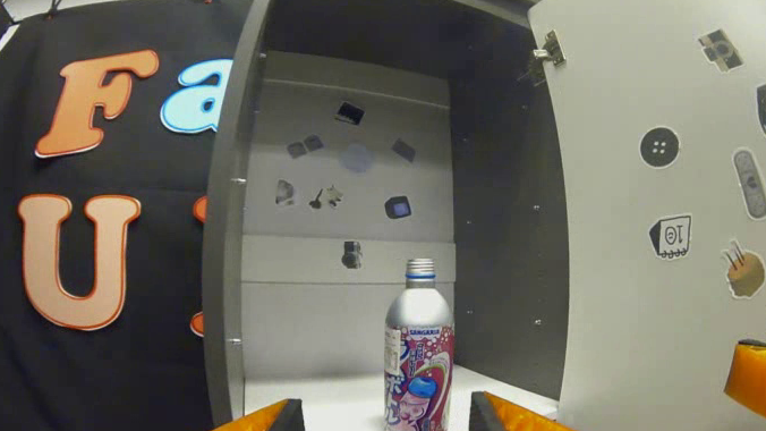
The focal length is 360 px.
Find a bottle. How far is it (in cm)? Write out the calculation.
Position in the image: (422, 319)
Edges: (386, 351), (453, 351)
Apparent span = 453 - 386 = 67 px
Real span: about 5.7 cm
Depth = focal length * real span / apparent span = 360 * 5.7 / 67 = 30.6 cm
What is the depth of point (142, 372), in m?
0.54
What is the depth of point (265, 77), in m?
0.54
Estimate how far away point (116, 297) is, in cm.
54.5
